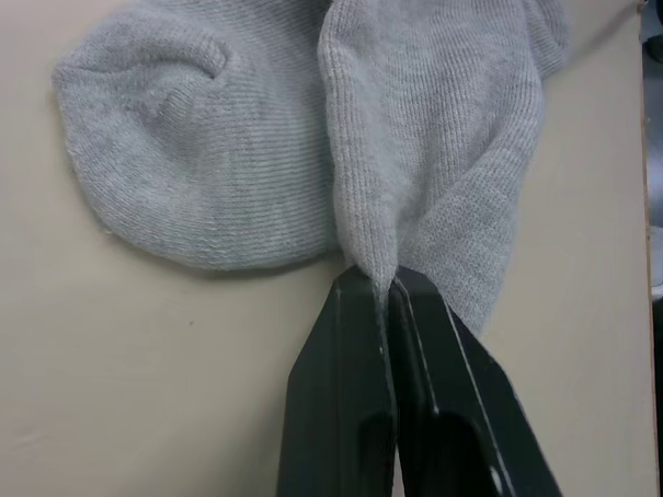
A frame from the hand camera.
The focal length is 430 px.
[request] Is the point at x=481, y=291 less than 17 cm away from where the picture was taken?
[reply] Yes
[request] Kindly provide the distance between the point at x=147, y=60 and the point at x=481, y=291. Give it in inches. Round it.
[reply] 4 in
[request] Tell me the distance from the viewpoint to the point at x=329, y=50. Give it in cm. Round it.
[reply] 10 cm
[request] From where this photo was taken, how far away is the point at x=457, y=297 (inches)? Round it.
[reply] 4 in
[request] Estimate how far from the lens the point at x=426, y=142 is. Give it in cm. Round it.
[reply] 11 cm
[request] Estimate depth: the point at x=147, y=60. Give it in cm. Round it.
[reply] 9 cm
